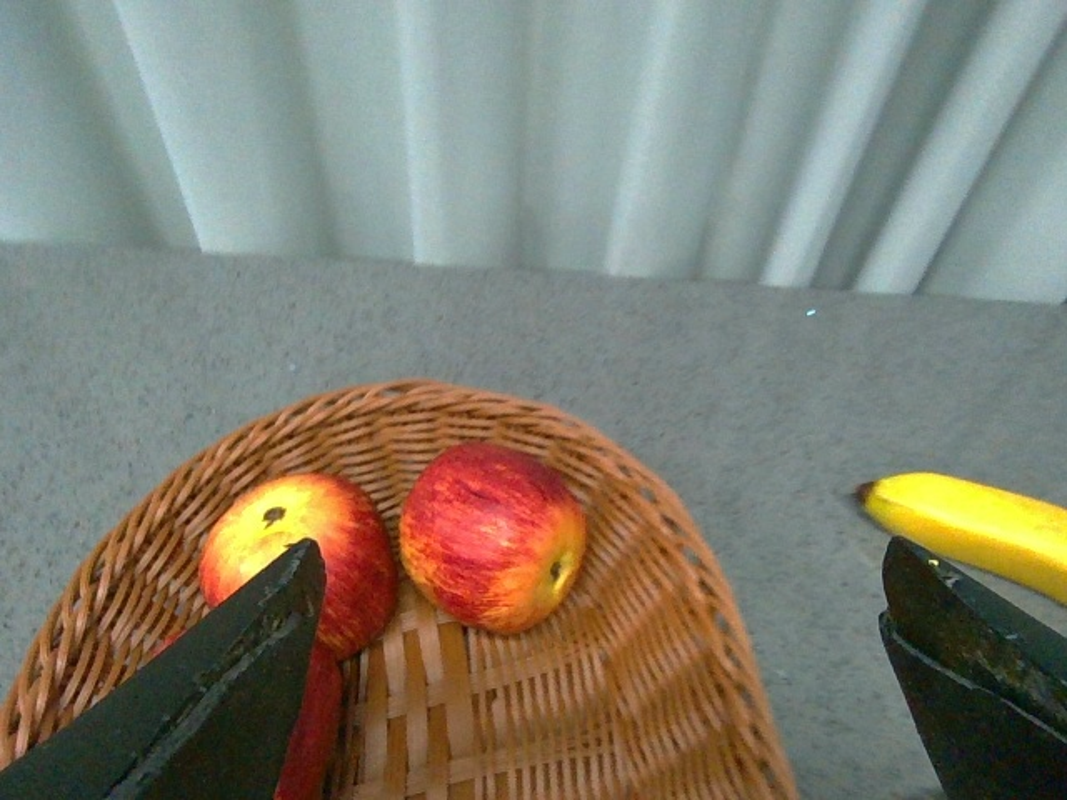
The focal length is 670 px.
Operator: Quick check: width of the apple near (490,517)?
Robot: The width of the apple near (490,517) is 7.1 cm.
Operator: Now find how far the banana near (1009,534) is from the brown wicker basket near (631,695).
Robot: Measured point to point, the brown wicker basket near (631,695) and the banana near (1009,534) are 20.2 cm apart.
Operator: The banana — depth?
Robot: Relative to the camera, the banana sits at a depth of 31.2 cm.
